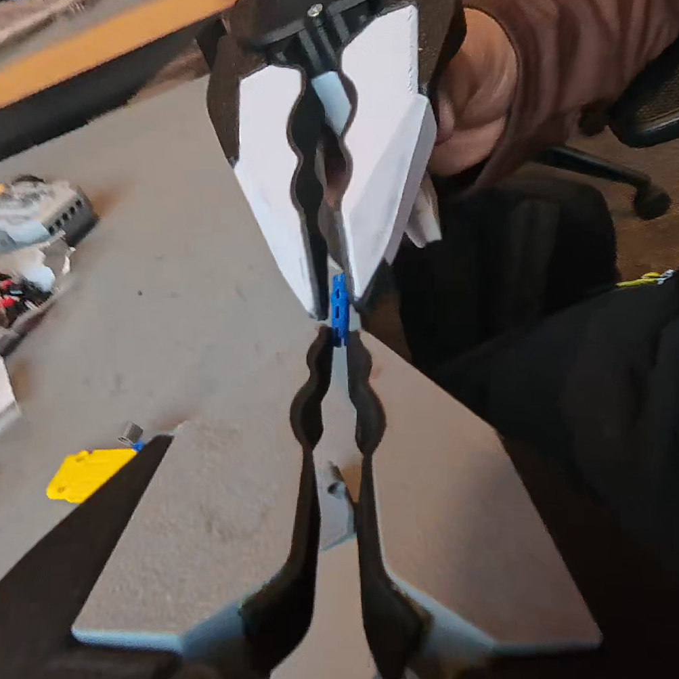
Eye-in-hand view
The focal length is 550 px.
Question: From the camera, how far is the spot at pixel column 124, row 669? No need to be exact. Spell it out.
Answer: Six centimetres

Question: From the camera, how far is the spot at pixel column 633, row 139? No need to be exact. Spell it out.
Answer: Thirty-two centimetres

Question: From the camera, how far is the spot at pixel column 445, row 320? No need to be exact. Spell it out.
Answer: Eighty-one centimetres

